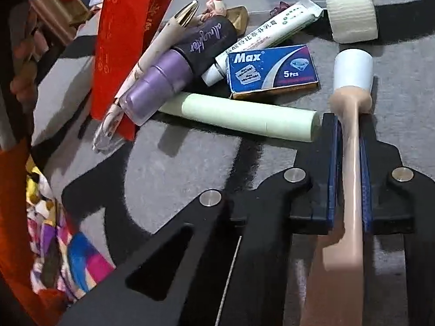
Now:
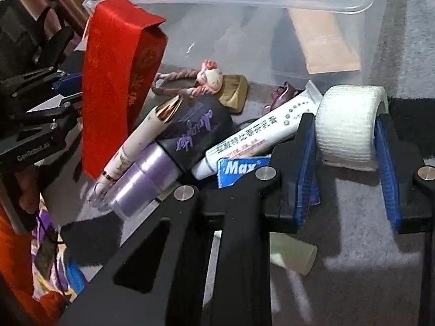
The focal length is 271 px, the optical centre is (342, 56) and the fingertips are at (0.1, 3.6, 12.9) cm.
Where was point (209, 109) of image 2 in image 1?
[218, 23]
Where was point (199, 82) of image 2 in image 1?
[208, 8]
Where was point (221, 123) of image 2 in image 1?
[228, 34]
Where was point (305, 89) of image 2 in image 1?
[298, 1]
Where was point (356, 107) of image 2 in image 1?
out of view
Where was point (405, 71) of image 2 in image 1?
out of view
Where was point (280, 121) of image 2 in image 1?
[279, 22]
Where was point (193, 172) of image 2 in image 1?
[203, 78]
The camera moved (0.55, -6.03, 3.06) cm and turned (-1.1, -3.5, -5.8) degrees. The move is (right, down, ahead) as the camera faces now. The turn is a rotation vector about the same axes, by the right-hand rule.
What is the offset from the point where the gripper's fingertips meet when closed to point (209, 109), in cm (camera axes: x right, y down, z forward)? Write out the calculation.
Same point in image 1: (218, 23)
Lens distortion: too large to triangulate
Depth ≈ 13.2 cm
Right of the camera ≈ -7.2 cm
Down from the camera ≈ 2.9 cm
From the fingertips = (right, down, depth) - fingertips = (-7.2, 2.9, 13.2) - (0.1, 3.6, 12.9) = (-7.3, -0.7, 0.3) cm
Is that point where the fingertips would close? no
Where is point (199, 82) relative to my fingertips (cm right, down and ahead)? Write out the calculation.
Same point in image 1: (208, 8)
Lens distortion: too large to triangulate
Depth ≈ 15.4 cm
Right of the camera ≈ -9.1 cm
Down from the camera ≈ 1.6 cm
From the fingertips = (right, down, depth) - fingertips = (-9.1, 1.6, 15.4) - (0.1, 3.6, 12.9) = (-9.2, -2.0, 2.5) cm
Is that point where the fingertips would close? no
